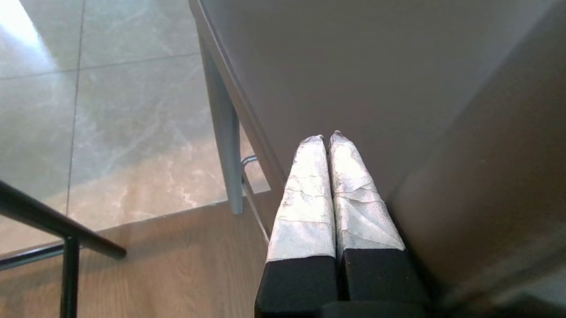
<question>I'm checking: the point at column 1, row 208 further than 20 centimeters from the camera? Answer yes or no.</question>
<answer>Yes</answer>
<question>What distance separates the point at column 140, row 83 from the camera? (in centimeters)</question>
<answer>111.5</answer>
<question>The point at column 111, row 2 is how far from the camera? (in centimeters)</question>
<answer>140.3</answer>
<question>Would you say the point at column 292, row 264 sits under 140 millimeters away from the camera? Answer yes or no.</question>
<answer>Yes</answer>
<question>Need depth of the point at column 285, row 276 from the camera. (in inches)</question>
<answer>2.9</answer>
